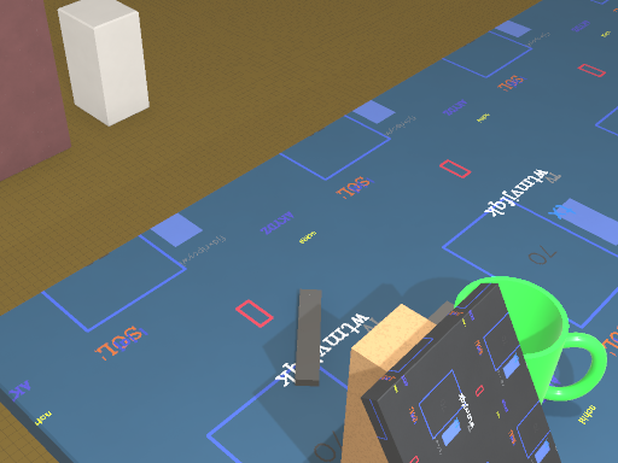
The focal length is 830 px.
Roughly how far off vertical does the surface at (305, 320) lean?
around 90 deg
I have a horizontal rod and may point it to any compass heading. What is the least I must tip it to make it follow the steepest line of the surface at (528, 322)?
around 89 deg
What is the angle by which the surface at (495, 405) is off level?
around 58 deg
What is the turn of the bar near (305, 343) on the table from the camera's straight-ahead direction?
around 0 deg
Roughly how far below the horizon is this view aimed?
around 41 deg
